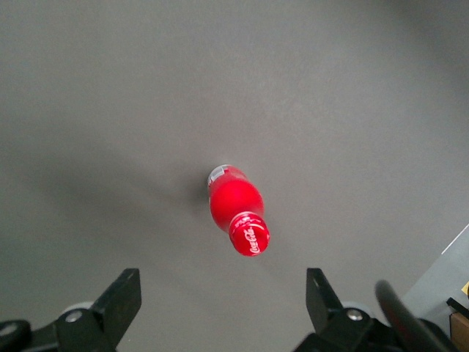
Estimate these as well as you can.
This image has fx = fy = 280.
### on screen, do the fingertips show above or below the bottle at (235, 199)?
below

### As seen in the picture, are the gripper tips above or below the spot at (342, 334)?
above

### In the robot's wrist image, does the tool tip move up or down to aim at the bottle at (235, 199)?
up

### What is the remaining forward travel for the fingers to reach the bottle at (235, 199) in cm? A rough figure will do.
8 cm

